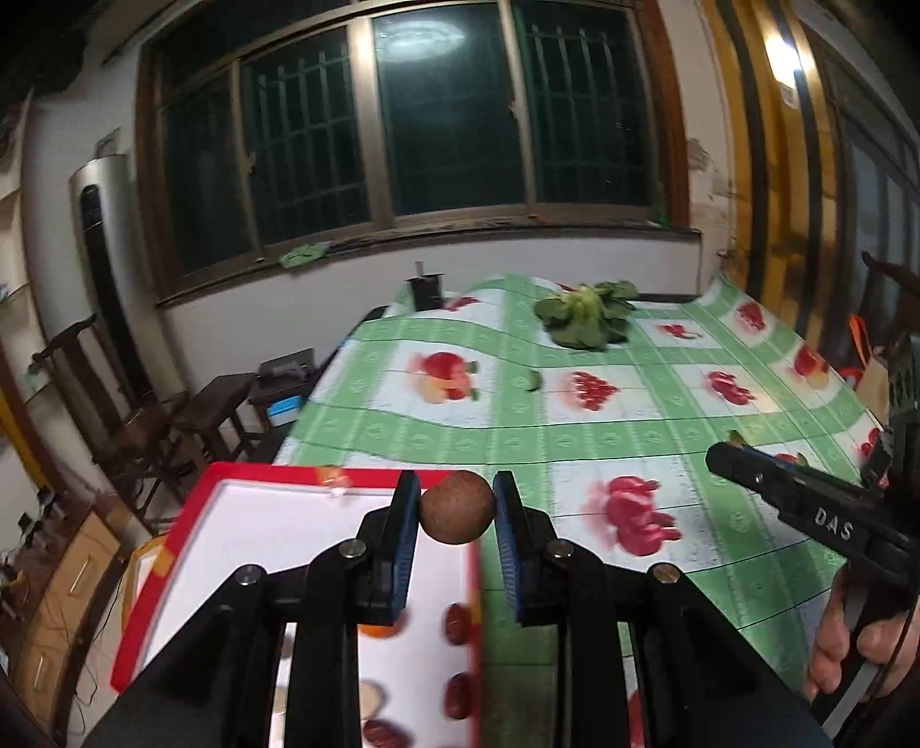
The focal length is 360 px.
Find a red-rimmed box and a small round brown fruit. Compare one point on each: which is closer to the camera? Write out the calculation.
Red-rimmed box: at (195, 507), depth ~ 25.3 cm
Small round brown fruit: at (456, 507), depth ~ 10.2 cm
Depths: 10.2 < 25.3
Closer: small round brown fruit
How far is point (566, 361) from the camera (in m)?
0.50
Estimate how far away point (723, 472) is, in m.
0.16
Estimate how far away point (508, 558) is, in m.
0.08
